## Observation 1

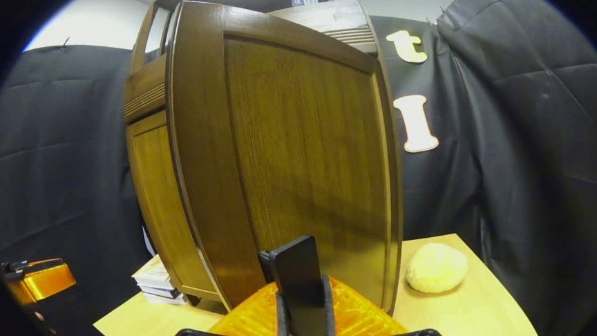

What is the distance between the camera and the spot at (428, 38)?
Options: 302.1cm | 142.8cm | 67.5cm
67.5cm
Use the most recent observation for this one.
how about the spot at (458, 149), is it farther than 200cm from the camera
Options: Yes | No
No
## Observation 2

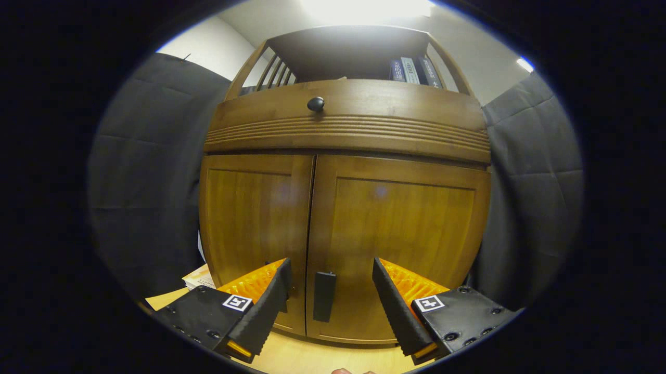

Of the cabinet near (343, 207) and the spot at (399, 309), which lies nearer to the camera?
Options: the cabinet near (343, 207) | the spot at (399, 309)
the spot at (399, 309)
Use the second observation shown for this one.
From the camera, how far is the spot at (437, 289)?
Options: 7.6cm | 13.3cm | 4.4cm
7.6cm
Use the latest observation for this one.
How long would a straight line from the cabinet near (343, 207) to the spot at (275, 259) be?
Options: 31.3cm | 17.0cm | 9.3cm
17.0cm
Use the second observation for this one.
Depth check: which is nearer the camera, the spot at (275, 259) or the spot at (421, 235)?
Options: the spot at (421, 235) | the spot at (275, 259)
the spot at (421, 235)
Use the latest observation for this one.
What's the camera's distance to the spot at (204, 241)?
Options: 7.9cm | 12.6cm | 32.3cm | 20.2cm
32.3cm
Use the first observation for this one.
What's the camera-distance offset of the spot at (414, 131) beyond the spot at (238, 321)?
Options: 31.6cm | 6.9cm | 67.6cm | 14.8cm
67.6cm
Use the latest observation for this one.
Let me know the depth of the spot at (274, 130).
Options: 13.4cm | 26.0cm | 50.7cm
26.0cm
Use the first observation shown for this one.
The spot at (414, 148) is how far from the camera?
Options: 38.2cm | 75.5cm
75.5cm
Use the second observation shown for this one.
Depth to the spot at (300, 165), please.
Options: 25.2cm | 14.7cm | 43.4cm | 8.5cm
25.2cm
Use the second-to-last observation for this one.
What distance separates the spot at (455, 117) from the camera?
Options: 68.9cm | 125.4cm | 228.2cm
68.9cm
